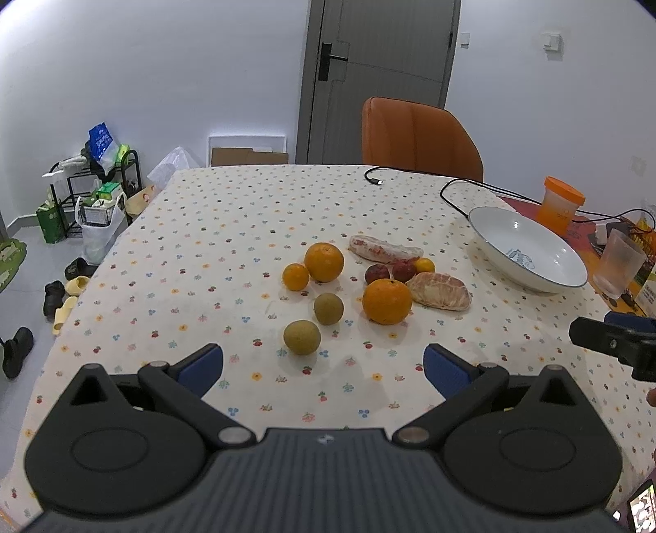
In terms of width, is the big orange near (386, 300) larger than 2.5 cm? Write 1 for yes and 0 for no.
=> 1
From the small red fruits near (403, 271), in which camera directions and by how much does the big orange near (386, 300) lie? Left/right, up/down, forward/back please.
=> Left by 3.1 cm, down by 2.5 cm, back by 6.4 cm.
